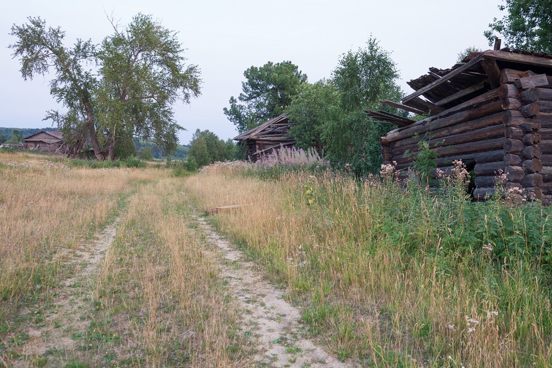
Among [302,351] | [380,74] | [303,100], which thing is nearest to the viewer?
[302,351]

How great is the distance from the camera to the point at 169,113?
111 feet

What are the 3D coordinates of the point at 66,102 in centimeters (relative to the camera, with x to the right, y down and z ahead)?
(-2104, -819, 3288)

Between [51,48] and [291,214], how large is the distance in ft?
116

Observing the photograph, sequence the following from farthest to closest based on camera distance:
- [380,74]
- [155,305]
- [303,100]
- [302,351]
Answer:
[303,100], [380,74], [155,305], [302,351]

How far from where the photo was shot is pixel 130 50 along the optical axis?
104ft

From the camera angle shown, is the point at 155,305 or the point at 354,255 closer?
the point at 155,305

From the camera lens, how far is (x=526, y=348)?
2.62 metres

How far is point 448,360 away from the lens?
252 centimetres

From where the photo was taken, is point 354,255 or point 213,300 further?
point 354,255

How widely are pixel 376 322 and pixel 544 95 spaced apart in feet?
21.3

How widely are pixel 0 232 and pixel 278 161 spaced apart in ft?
38.5

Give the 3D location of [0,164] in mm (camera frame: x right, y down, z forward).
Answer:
(-14529, -1017, 17250)

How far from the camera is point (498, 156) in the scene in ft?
22.8

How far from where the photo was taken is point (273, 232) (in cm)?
610

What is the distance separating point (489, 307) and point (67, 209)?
357 inches

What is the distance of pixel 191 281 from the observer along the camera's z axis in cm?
404

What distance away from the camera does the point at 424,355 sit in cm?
269

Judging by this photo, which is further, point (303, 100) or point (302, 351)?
point (303, 100)

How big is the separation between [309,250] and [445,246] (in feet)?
6.35

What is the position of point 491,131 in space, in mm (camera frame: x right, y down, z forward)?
(4705, -1137, 7137)

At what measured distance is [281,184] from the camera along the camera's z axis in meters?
10.7

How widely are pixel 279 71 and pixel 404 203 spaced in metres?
41.8
